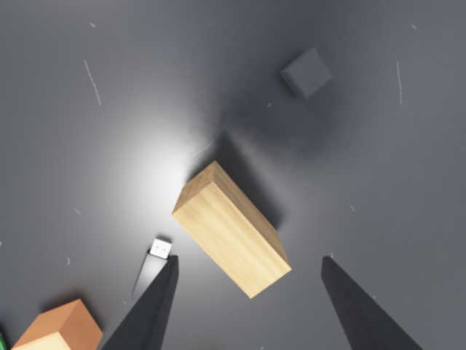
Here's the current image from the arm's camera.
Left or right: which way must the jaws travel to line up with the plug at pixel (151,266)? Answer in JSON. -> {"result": "left"}
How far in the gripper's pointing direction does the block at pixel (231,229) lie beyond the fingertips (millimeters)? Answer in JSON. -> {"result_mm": 34}
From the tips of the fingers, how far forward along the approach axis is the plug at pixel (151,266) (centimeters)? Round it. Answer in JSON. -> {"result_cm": 7}
